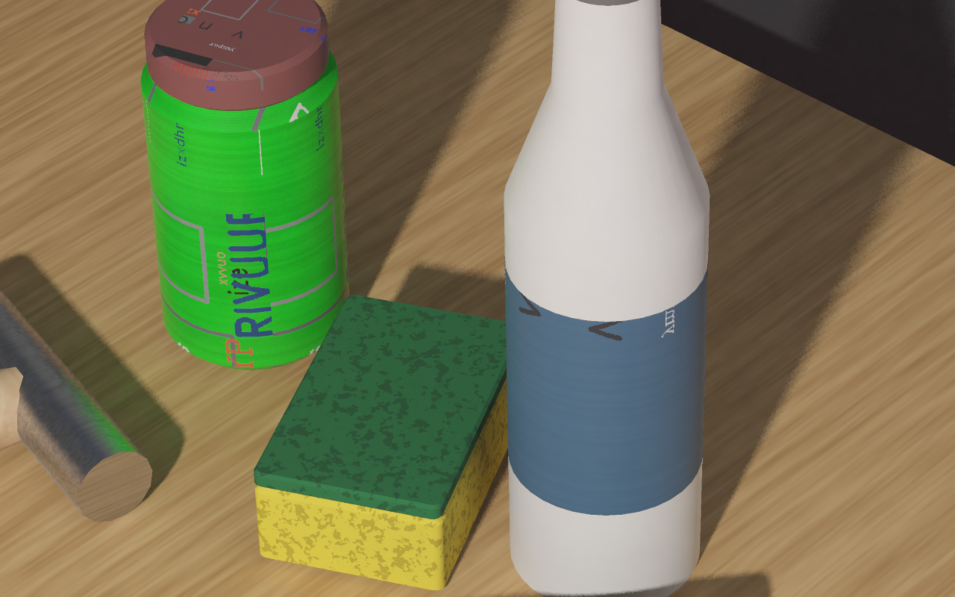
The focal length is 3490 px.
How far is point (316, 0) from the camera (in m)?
1.352
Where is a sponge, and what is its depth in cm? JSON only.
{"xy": [387, 444], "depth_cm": 108.8}
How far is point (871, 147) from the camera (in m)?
1.269
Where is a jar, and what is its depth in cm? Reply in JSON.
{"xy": [245, 177], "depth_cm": 111.9}
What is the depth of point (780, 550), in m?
1.101
